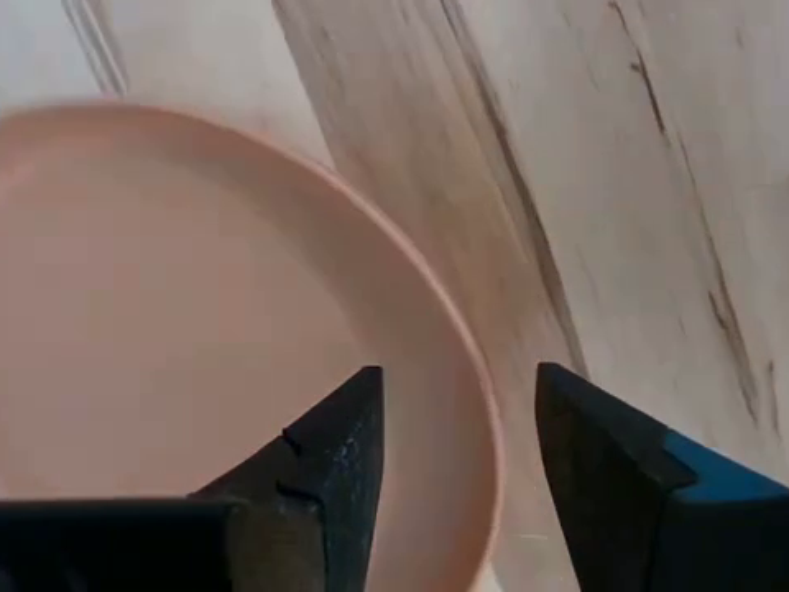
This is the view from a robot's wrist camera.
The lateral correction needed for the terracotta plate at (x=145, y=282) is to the left.
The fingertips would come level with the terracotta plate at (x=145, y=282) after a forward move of 4.7 cm.
